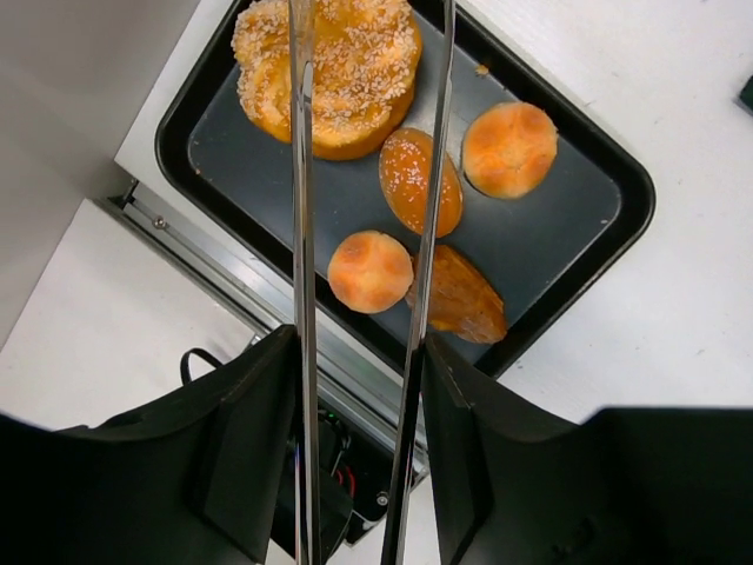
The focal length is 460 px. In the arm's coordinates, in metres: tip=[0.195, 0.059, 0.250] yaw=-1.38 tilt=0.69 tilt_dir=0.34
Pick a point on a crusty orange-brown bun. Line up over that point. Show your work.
Crusty orange-brown bun: at (511, 140)
Spot straight below the gripper: (402, 252)
Offset right in the picture ≈ 0.075 m
Offset up in the picture ≈ 0.082 m
Picture right, in the arm's axes = (cos(yaw), sin(yaw)) = (cos(-1.38), sin(-1.38)) = (0.190, -0.982)
Picture up, in the arm's axes = (-sin(yaw), cos(yaw)) = (0.982, 0.190)
Move = offset right × picture right + offset up × picture up = 0.075 × (0.190, -0.982) + 0.082 × (0.982, 0.190) = (0.095, -0.058) m
Goal = tip + move = (0.195, 0.059) + (0.095, -0.058) = (0.290, 0.001) m
Distance to move = √(0.095² + (-0.058)²) = 0.111 m
Lined up before moving (within 0.02 m)? 0.111 ≥ 0.02, so no
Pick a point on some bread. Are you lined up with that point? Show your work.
Bread: at (367, 44)
Spot straight below the gripper: (402, 252)
Offset right in the picture ≈ -0.019 m
Offset up in the picture ≈ 0.133 m
Picture right, in the arm's axes = (cos(yaw), sin(yaw)) = (cos(-1.38), sin(-1.38)) = (0.190, -0.982)
Picture up, in the arm's axes = (-sin(yaw), cos(yaw)) = (0.982, 0.190)
Move = offset right × picture right + offset up × picture up = -0.019 × (0.190, -0.982) + 0.133 × (0.982, 0.190) = (0.127, 0.044) m
Goal = tip + move = (0.195, 0.059) + (0.127, 0.044) = (0.322, 0.103) m
Distance to move = √(0.127² + 0.044²) = 0.134 m
Lined up (within 0.02 m)? 0.134 ≥ 0.02, so no
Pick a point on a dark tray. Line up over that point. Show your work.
Dark tray: at (542, 246)
Spot straight below the gripper: (402, 252)
Offset right in the picture ≈ 0.111 m
Offset up in the picture ≈ 0.005 m
Picture right, in the arm's axes = (cos(yaw), sin(yaw)) = (cos(-1.38), sin(-1.38)) = (0.190, -0.982)
Picture up, in the arm's axes = (-sin(yaw), cos(yaw)) = (0.982, 0.190)
Move = offset right × picture right + offset up × picture up = 0.111 × (0.190, -0.982) + 0.005 × (0.982, 0.190) = (0.026, -0.108) m
Goal = tip + move = (0.195, 0.059) + (0.026, -0.108) = (0.221, -0.049) m
Distance to move = √(0.026² + (-0.108)²) = 0.111 m
Lined up before moving (within 0.02 m)? 0.111 ≥ 0.02, so no
